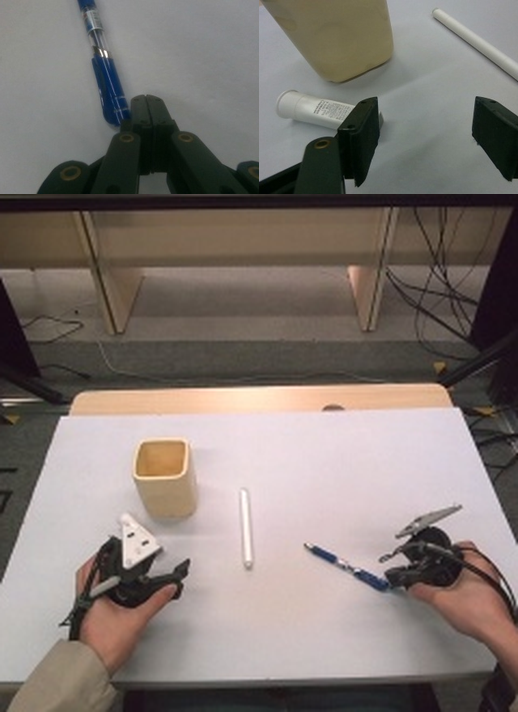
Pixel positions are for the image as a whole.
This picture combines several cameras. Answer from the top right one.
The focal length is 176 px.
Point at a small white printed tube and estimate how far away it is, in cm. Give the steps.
Position in the image: (309, 108)
Edge pixels: (311, 122), (317, 98)
Size in pixels = √((317 − 311)² + (122 − 98)²) = 25 px
True size ≈ 2.1 cm
Depth = focal length × true size / size in pixels = 176 × 2.1 / 25 = 14.8 cm
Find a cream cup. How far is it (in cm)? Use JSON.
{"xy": [333, 36], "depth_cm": 13.7}
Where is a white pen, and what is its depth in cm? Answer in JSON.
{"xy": [483, 45], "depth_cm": 18.9}
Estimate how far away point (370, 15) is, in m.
0.140
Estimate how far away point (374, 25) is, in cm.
14.9
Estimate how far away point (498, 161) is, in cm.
8.1
